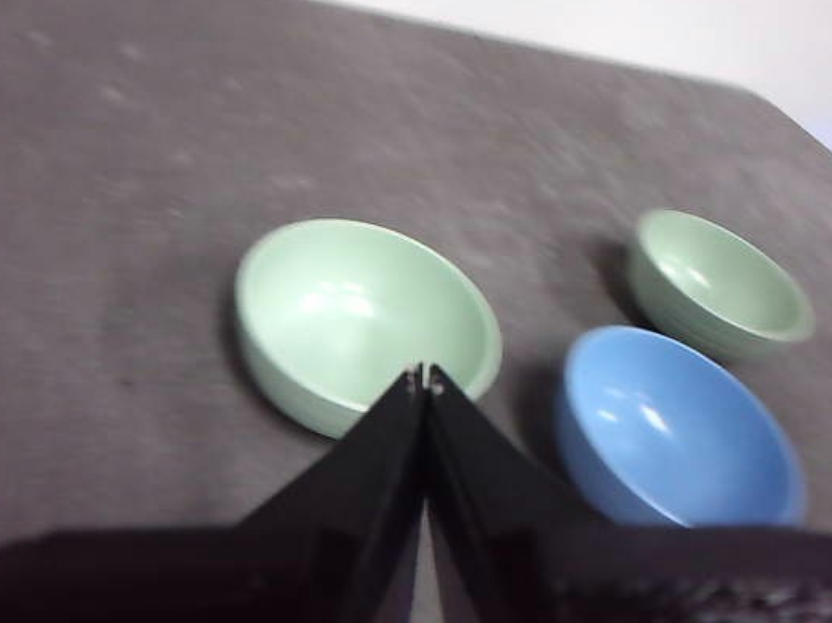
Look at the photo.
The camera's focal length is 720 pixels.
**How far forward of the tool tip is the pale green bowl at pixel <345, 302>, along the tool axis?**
roughly 0.269 meters

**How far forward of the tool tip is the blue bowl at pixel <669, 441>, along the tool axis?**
roughly 0.254 meters

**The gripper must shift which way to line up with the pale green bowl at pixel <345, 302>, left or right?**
left

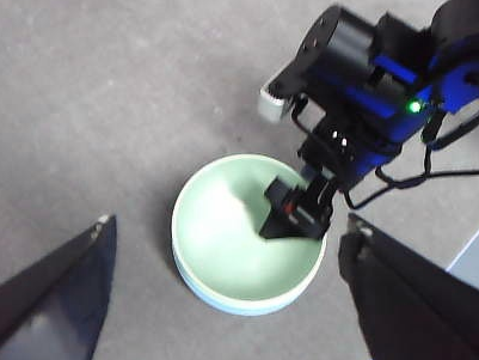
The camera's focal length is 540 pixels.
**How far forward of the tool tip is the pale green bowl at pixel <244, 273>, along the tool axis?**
roughly 0.324 meters

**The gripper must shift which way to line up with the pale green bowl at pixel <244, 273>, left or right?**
right

